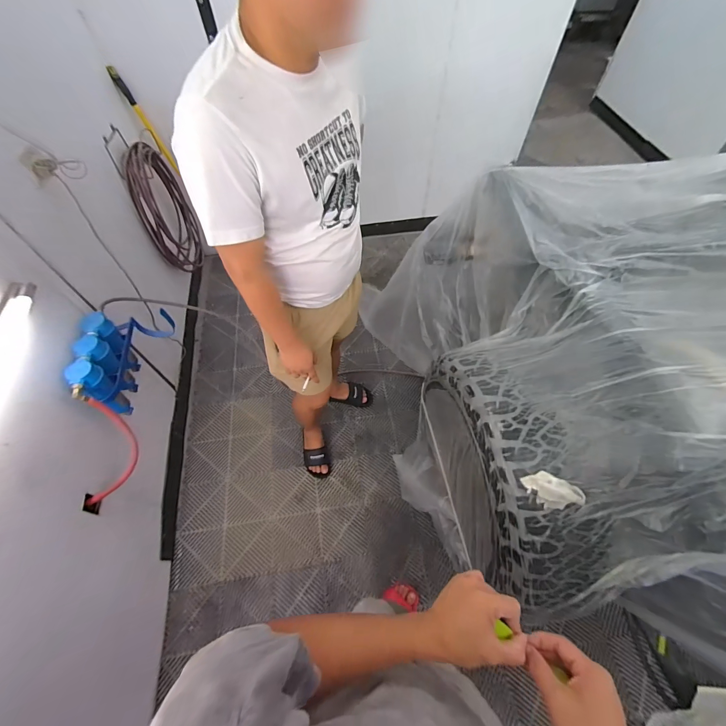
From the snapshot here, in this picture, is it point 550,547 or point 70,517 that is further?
point 70,517

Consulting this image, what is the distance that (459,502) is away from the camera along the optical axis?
102.7 centimetres

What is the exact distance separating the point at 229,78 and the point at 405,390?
57.69 inches

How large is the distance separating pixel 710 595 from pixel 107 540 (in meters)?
1.570

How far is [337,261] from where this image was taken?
2.815 ft

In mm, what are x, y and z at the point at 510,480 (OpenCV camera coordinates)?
(333, 266, 745)

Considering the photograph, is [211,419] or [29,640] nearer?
[29,640]

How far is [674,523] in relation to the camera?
676mm

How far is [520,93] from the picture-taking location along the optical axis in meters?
1.928

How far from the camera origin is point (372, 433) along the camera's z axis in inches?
65.65

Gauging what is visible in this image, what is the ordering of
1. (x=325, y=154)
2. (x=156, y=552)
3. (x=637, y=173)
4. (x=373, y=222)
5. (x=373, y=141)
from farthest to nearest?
(x=373, y=222)
(x=373, y=141)
(x=637, y=173)
(x=156, y=552)
(x=325, y=154)

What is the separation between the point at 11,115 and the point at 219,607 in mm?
1772

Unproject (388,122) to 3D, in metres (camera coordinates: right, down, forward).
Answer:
(0.159, -1.528, 2.093)

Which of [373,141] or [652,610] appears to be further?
[373,141]

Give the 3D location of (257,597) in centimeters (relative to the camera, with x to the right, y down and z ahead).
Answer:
(-41.1, 91.3, 128.1)

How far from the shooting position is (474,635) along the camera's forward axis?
0.382 meters

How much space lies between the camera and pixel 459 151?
214.7cm

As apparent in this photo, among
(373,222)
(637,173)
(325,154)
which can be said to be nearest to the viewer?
(325,154)

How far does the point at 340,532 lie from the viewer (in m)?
1.434

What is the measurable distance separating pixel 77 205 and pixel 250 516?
136.7 centimetres

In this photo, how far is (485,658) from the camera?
37.6 centimetres

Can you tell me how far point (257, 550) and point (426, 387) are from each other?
985 mm

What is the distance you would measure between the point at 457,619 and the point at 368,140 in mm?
2491
